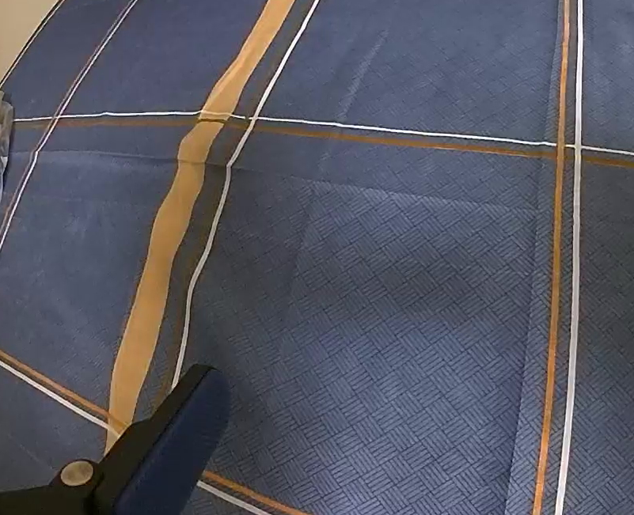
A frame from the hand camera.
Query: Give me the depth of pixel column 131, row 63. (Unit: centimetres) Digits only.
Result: 39
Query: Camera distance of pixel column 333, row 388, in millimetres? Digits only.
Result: 221
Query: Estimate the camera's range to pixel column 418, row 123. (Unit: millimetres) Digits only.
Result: 264
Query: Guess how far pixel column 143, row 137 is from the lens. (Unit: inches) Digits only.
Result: 13
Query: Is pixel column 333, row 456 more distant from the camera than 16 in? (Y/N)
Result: N
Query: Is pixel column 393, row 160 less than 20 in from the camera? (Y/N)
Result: Y
